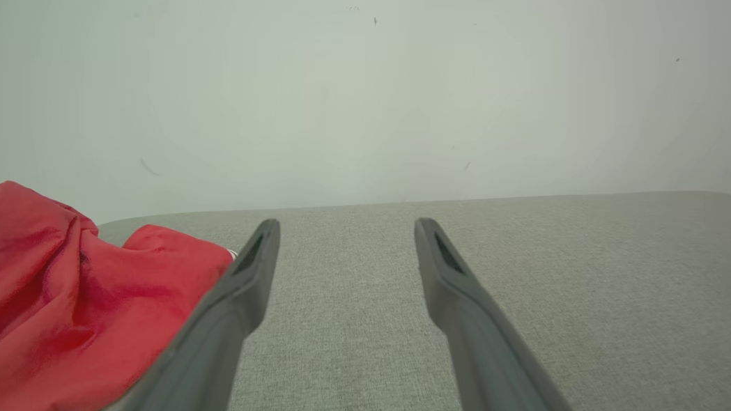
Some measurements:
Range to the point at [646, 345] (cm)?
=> about 24.7cm
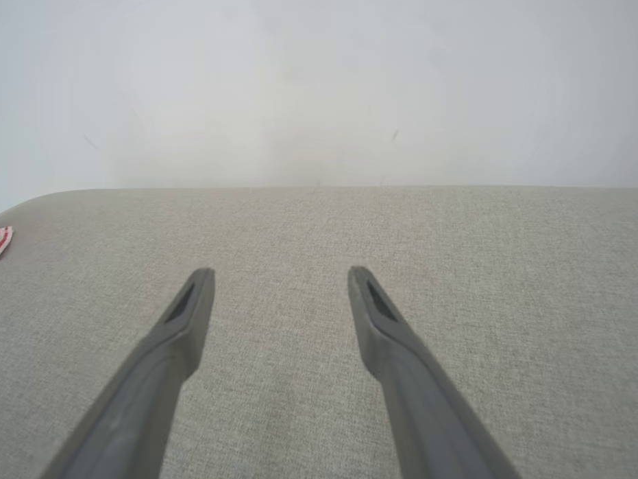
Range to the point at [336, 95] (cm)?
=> about 46.0cm
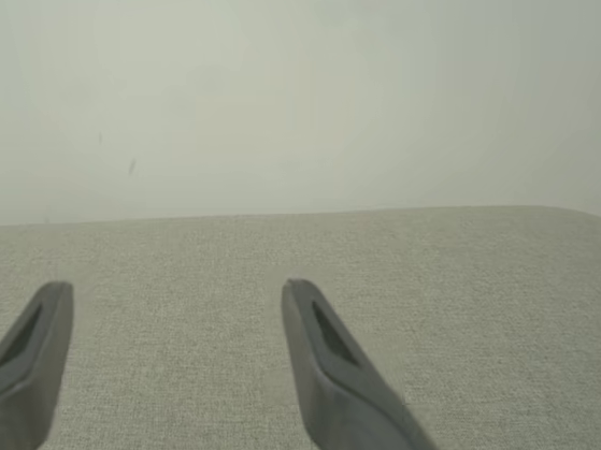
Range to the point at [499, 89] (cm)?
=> about 59.9cm
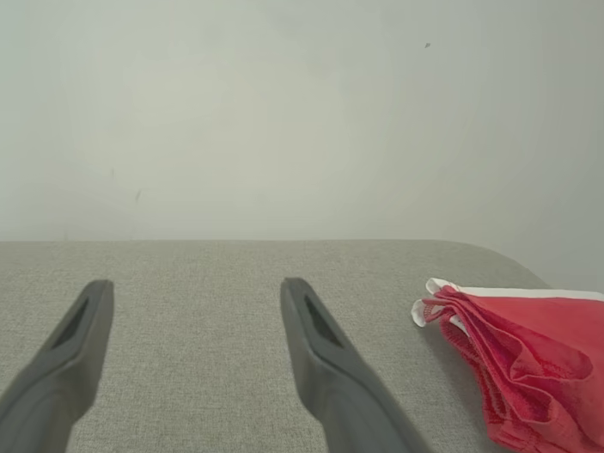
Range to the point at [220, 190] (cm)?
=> about 59.3cm
